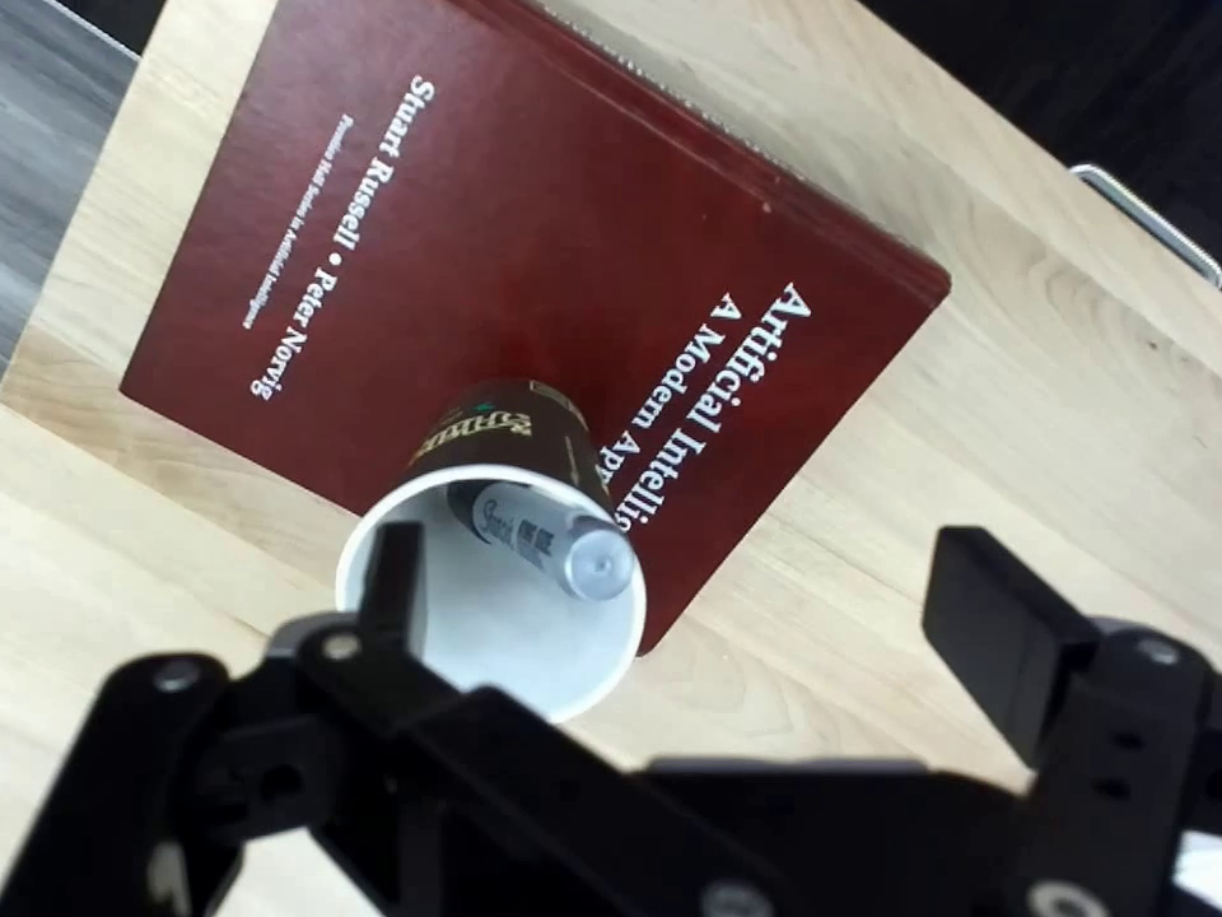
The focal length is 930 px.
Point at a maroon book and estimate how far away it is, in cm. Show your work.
Location: (448, 255)
Opposite edges: (220, 147), (817, 445)
Span in the image = √((817 − 220)² + (445 − 147)²) = 667 px
Actual span ≈ 24.1 cm
Depth = focal length × actual span ÷ span in the image = 930 × 24.1 ÷ 667 = 33.6 cm
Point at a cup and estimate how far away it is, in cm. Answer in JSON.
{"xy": [512, 433], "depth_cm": 28.0}
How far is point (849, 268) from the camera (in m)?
0.323
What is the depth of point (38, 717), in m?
0.489
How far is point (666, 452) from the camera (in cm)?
36.0
